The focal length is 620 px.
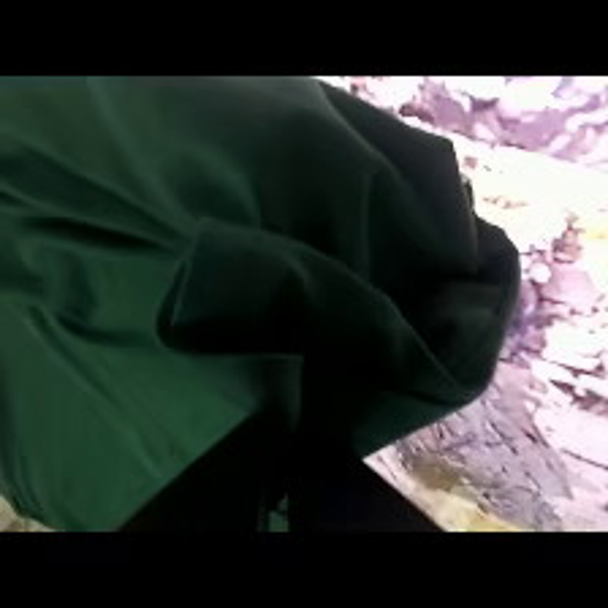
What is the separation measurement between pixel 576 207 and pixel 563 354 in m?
0.065

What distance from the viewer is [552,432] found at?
28.7 centimetres

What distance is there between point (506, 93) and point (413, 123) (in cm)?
3.5

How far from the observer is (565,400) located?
0.903 feet

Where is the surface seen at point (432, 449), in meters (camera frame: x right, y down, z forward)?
(0.089, 0.059, 0.327)

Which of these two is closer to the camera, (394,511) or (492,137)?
(394,511)

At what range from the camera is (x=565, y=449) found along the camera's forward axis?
287 mm

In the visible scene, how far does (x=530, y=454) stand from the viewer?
11.73 inches

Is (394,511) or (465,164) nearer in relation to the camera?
(394,511)

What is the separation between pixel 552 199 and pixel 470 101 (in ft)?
0.158

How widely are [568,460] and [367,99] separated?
0.187 m

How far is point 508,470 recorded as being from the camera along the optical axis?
1.015ft

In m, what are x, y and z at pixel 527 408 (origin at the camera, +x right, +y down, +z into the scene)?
(0.121, 0.033, 0.287)

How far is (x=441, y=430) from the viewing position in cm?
31.9

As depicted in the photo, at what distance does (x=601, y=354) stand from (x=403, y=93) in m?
0.133

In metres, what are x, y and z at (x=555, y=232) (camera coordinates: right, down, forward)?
(0.113, -0.041, 0.243)

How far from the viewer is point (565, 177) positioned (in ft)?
0.759

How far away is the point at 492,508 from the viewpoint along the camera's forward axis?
1.069 feet

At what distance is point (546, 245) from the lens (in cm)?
24.6

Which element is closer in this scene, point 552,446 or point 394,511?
point 394,511

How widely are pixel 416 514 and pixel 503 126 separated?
0.545ft
